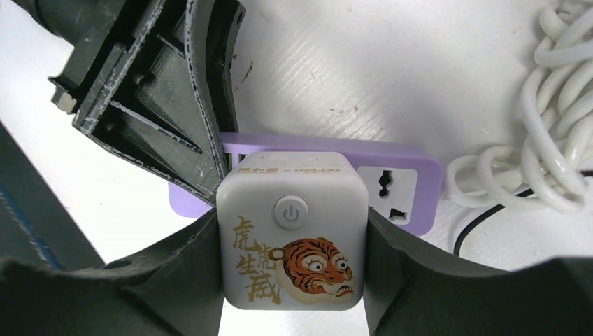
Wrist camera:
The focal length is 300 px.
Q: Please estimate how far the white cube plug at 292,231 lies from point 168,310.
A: 4.6 centimeters
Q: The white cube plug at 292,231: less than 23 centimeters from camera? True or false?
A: true
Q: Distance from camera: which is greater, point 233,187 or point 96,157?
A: point 96,157
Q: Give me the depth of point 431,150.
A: 19.3 centimeters
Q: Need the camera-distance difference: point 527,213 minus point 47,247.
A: -12.5 centimeters
